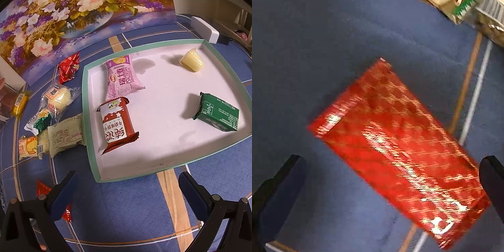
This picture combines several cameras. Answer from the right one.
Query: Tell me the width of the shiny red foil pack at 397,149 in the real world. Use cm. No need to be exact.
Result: 6 cm
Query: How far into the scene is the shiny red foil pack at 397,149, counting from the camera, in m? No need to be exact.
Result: 0.12 m
